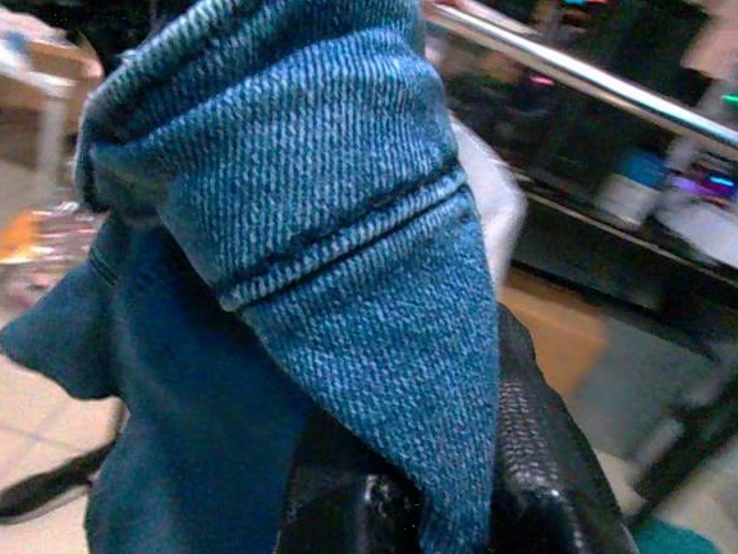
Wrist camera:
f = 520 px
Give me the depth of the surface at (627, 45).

Roughly 0.835 metres.

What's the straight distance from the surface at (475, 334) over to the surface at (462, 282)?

Best guess: 0.007 metres.

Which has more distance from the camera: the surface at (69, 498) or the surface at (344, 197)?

The surface at (69, 498) is the more distant one.

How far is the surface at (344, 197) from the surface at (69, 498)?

About 1.025 metres.

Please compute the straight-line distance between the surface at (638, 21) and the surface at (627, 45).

0.039 metres or so.

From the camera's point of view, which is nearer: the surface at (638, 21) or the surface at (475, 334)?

It looks like the surface at (475, 334) is nearer.

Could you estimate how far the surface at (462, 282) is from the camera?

I'd say 0.064 metres.

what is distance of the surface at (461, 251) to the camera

It's 0.065 metres away.

